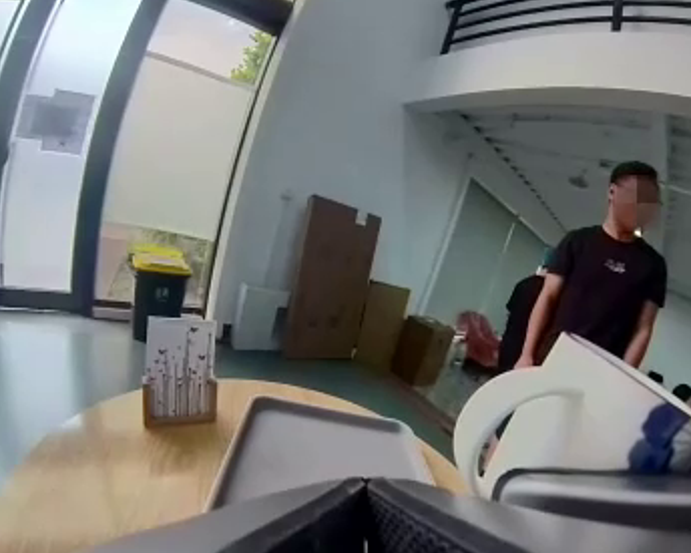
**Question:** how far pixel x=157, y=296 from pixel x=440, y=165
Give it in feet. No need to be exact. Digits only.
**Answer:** 9

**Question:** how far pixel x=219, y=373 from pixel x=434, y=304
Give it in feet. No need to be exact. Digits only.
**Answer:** 9

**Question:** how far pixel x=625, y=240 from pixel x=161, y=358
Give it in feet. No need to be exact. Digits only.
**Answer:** 5

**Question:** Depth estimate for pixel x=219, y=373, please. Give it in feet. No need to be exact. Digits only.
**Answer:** 6

